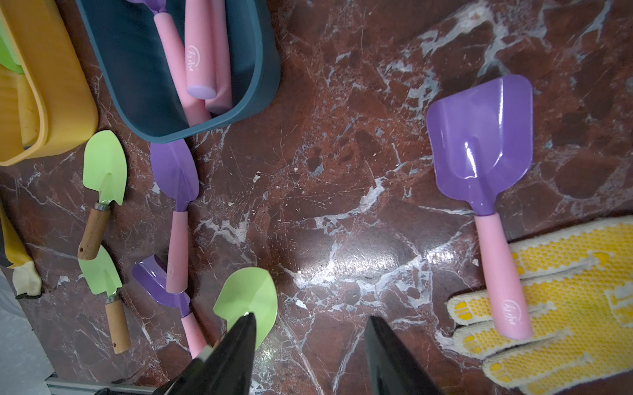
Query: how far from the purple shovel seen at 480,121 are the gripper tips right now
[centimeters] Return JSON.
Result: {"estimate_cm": 19.2}
